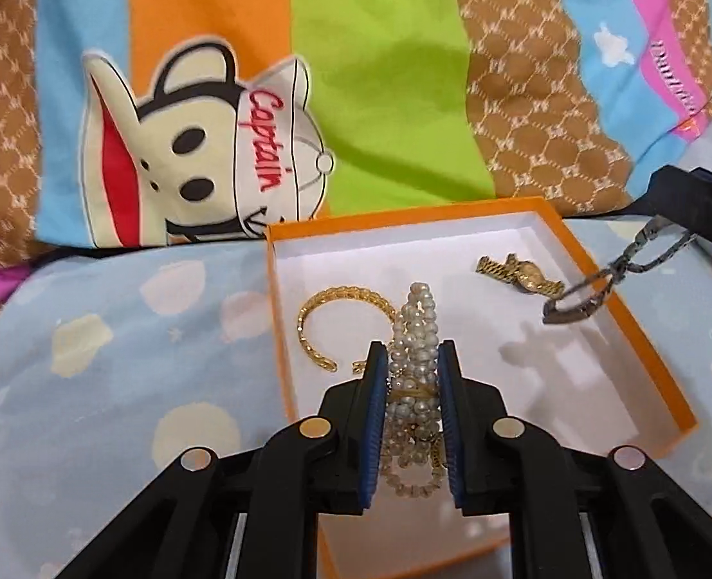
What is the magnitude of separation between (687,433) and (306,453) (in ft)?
0.697

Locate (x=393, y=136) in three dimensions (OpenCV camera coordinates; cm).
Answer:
(2.8, -12.4, 30.2)

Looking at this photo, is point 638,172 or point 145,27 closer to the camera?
point 145,27

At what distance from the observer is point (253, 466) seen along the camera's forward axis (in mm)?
79

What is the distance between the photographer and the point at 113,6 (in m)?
0.195

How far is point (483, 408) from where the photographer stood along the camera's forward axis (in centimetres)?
8.7

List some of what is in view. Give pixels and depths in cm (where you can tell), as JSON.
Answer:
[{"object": "pearl bracelet", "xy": [414, 346]}, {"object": "gold bangle", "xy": [340, 321]}, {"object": "light blue spotted bedspread", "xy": [109, 397], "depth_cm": 19.2}, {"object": "gold watch", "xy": [518, 274], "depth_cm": 25.0}, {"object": "striped monkey-print quilt", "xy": [372, 24], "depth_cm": 26.0}, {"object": "chain", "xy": [611, 275]}]

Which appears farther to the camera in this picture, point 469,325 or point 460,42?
point 460,42

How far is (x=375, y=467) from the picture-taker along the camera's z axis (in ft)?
0.271

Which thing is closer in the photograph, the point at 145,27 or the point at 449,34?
the point at 145,27

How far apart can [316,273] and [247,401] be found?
0.094 meters

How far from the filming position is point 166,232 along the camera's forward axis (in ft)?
0.959

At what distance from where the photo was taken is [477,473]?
71 mm

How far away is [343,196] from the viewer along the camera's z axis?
31.0 cm

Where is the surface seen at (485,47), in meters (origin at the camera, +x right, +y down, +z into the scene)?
(0.108, -0.209, 0.282)

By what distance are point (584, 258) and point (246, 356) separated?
228 mm

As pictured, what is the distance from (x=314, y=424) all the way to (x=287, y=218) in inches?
8.89

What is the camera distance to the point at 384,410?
102 mm
